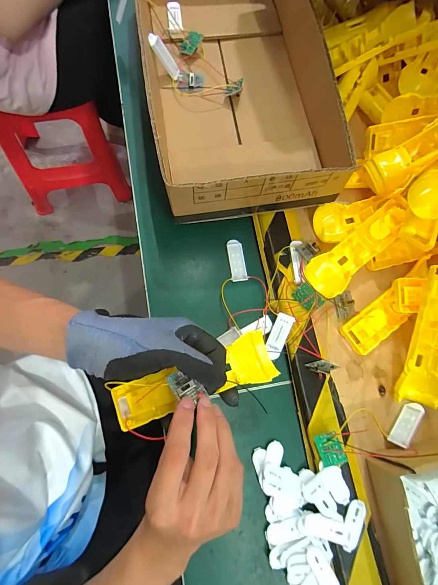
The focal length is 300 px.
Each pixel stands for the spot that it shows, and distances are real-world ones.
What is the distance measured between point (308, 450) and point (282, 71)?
533mm

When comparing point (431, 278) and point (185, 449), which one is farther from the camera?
point (431, 278)

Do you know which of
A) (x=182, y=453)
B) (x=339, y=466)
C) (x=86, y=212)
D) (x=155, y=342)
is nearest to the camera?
(x=182, y=453)

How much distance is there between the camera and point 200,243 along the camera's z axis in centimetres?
41.0

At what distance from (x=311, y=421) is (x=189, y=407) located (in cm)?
17.5

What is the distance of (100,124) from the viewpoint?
0.95 meters

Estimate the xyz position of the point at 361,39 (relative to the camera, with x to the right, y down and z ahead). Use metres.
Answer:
(0.204, -0.362, 0.446)

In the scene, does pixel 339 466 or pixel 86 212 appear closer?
pixel 339 466

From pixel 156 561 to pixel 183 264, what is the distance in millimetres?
304

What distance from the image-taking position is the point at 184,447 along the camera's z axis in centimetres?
22.9

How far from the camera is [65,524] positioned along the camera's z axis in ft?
1.13

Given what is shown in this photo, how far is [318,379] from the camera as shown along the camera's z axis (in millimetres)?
369

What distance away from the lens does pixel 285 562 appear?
12.61 inches

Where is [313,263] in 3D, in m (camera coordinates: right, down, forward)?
(0.115, -0.036, 0.376)

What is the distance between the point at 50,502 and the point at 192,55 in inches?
24.60

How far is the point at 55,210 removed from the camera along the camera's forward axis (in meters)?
1.15

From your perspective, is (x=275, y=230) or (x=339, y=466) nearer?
(x=339, y=466)

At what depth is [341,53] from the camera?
1.508ft

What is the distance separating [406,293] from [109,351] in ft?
1.16

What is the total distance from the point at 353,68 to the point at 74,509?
691 mm

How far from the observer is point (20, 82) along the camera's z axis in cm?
64.5

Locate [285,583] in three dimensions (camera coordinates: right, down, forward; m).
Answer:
(0.071, 0.311, 0.322)

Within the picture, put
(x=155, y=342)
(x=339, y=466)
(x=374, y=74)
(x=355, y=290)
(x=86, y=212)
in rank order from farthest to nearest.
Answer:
(x=86, y=212) → (x=374, y=74) → (x=355, y=290) → (x=339, y=466) → (x=155, y=342)
